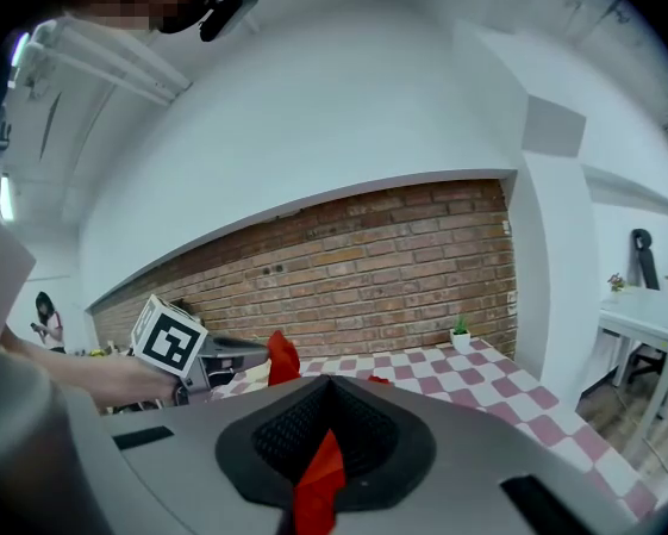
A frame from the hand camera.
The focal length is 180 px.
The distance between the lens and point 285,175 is 0.658 meters.
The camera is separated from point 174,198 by 0.790 meters.
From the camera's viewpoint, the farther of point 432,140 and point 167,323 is point 432,140.
